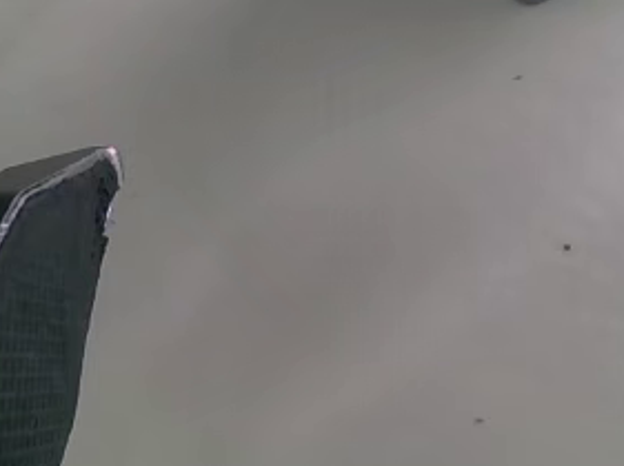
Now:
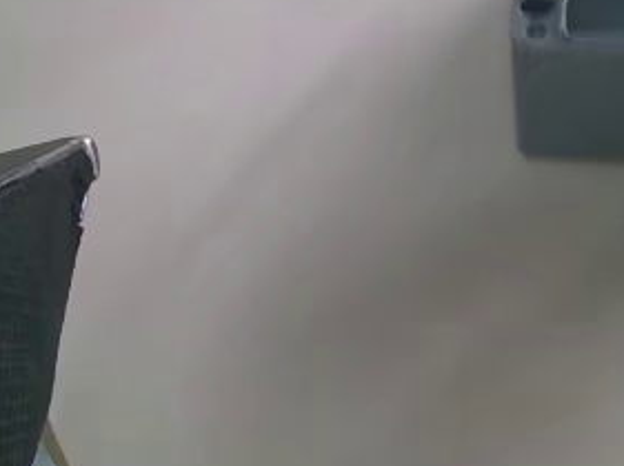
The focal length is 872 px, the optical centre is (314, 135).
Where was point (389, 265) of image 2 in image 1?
[280, 241]
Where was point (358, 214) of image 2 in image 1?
[249, 185]
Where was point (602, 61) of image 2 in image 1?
moved
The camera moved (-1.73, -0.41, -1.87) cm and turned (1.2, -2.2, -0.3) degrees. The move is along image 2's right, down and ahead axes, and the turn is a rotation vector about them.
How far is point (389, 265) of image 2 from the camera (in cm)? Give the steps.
Same point in image 1: (280, 241)
Lens distortion: small
Corrected for the turn = (280, 241) rotated by (-1.2, 2.2, 0.3) degrees = (313, 259)
Parallax in x = 313 - 389 = -76 px
Pixels from centre = 313 - 314 = -1 px
Depth = (focal length × move right - pixels from centre × move ahead) / parallax = (872 × (-1.73) - (-1) × (-1.87)) / (-76) = (-1508.56 - 1.87) / (-76) = -1510.43 / (-76) = 19.9 cm
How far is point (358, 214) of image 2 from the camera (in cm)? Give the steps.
Same point in image 1: (249, 185)
Lens distortion: small
Corrected for the turn = (249, 185) rotated by (-1.2, 2.2, 0.3) degrees = (282, 203)
Parallax in x = 282 - 358 = -76 px
Pixels from centre = 282 - 314 = -32 px
Depth = (focal length × move right - pixels from centre × move ahead) / parallax = (872 × (-1.73) - (-32) × (-1.87)) / (-76) = (-1508.56 - 59.84) / (-76) = -1568.4 / (-76) = 20.6 cm
